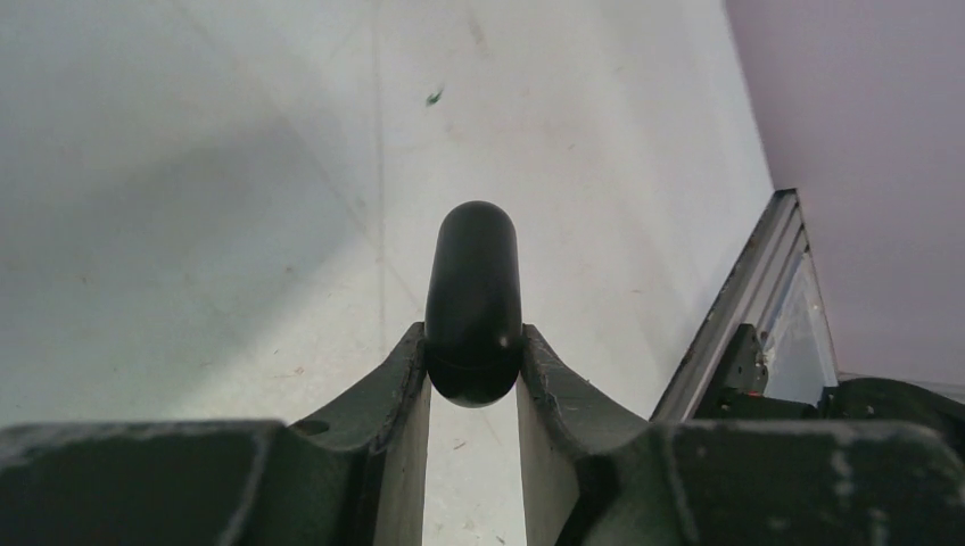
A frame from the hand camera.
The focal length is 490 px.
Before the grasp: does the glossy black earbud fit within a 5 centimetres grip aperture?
yes
